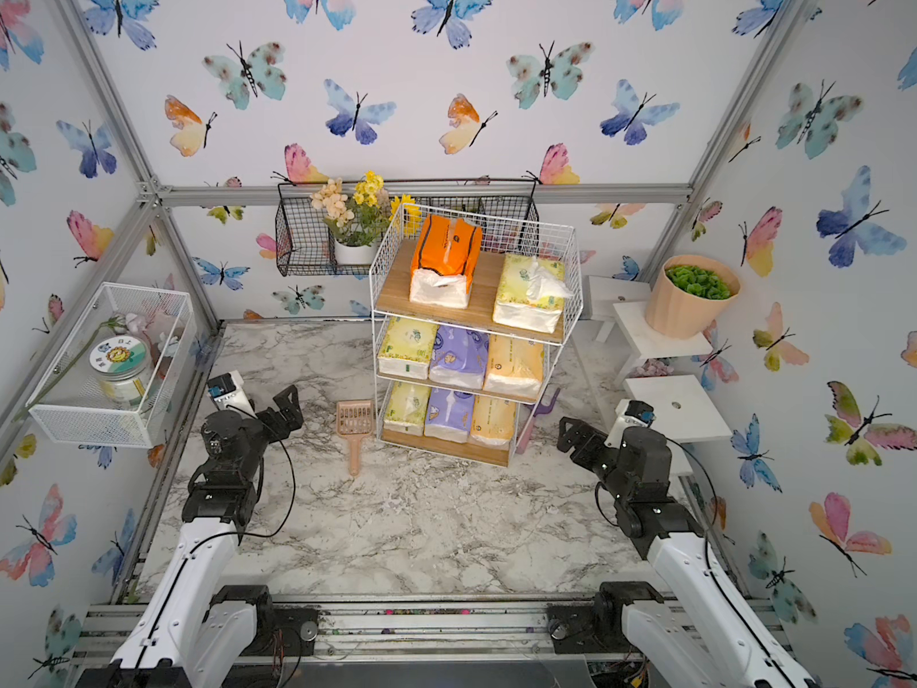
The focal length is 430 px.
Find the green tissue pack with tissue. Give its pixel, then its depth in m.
(531, 291), 0.630 m
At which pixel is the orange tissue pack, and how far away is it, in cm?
(445, 260), 64.8 cm
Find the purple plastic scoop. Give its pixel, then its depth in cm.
(539, 408), 105.4 cm
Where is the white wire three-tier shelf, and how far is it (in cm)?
(474, 316), 67.6 cm
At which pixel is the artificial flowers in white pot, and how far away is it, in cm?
(357, 229), 94.2 cm
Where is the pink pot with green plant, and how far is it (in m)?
(688, 294), 0.790 m
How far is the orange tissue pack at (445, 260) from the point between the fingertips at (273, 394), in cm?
40.3
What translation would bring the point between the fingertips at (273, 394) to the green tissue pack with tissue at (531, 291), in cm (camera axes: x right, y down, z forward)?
42.7, -16.3, -17.5
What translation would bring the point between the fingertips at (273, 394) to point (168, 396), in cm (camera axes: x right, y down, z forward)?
-14.7, -0.4, -9.2
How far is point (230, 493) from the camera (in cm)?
59.5
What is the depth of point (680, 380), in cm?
89.7
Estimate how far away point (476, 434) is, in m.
0.95
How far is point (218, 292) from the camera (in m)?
1.18
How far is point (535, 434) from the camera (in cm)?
100.5
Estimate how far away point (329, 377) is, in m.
1.11
